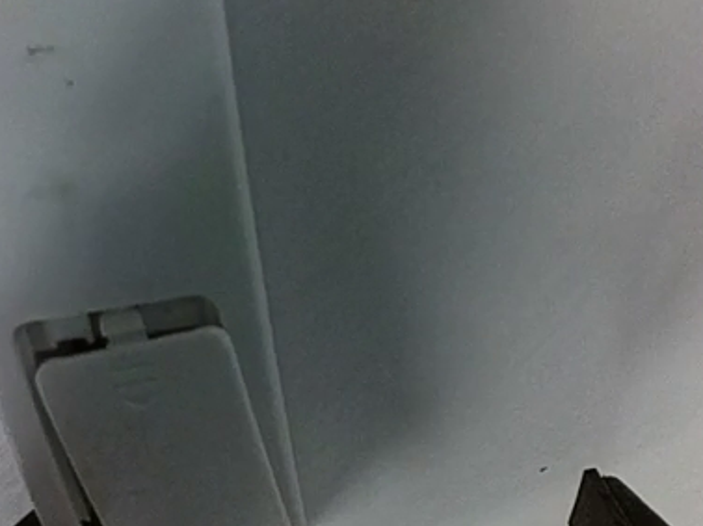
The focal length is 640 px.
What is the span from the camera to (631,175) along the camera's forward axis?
103 millimetres

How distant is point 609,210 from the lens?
0.104m

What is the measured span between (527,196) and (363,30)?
3.7 centimetres

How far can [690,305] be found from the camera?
0.117 metres

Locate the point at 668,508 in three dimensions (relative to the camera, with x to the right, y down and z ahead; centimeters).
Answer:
(7.8, 6.2, 13.8)

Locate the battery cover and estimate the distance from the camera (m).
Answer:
(170, 486), 0.073 m

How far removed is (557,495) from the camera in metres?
0.124

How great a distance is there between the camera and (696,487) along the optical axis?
13.9 centimetres

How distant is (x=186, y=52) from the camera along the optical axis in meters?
0.060

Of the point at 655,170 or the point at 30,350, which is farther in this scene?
the point at 655,170

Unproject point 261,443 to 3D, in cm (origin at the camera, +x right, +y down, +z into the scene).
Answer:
(-1.1, 2.2, 7.6)

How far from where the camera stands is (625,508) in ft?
0.278

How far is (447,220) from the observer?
0.318 ft

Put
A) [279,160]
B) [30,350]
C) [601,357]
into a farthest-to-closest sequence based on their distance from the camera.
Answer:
[601,357]
[279,160]
[30,350]

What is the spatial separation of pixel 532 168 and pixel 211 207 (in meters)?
0.055

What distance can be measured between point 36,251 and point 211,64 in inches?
1.05

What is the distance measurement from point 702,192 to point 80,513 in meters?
0.116
